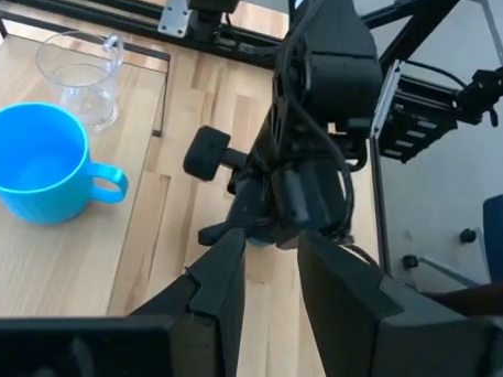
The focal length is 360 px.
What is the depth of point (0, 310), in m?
0.304
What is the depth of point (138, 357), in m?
0.036
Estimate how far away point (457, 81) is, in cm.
82.0
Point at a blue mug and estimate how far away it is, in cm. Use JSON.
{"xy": [33, 163], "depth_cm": 34.4}
